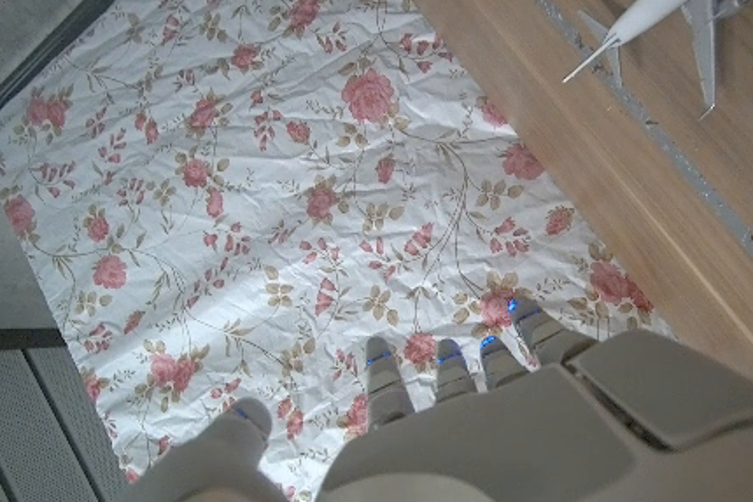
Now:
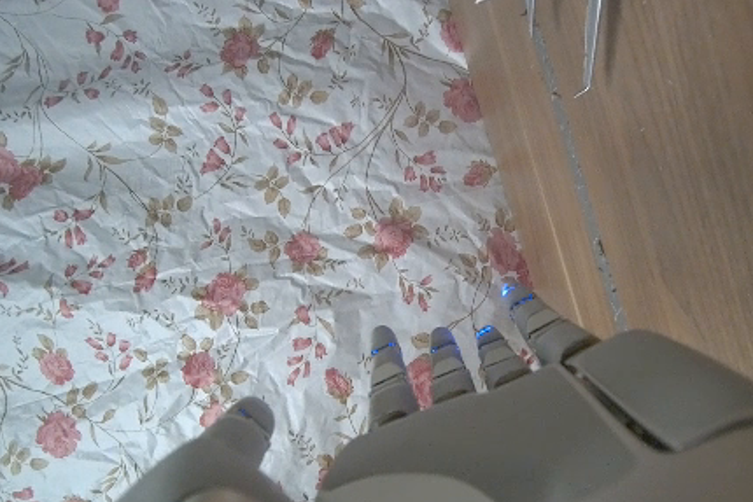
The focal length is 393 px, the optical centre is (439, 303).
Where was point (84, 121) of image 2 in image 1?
[217, 308]
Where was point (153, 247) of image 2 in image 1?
[294, 394]
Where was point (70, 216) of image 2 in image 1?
[223, 390]
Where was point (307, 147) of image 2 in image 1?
[398, 259]
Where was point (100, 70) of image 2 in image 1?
[220, 263]
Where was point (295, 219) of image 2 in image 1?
[405, 325]
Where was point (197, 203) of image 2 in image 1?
[319, 342]
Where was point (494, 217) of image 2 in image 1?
[589, 253]
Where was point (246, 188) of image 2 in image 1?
[356, 313]
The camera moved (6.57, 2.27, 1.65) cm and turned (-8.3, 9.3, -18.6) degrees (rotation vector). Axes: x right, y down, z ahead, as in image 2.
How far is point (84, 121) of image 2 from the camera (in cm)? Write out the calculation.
In image 1: (217, 308)
Lens distortion: small, but non-square pixels can throw off triangulation
Depth ~ 55.5 cm
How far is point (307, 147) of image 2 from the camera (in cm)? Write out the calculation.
In image 1: (398, 259)
Lens distortion: small, but non-square pixels can throw off triangulation
Depth ~ 54.8 cm
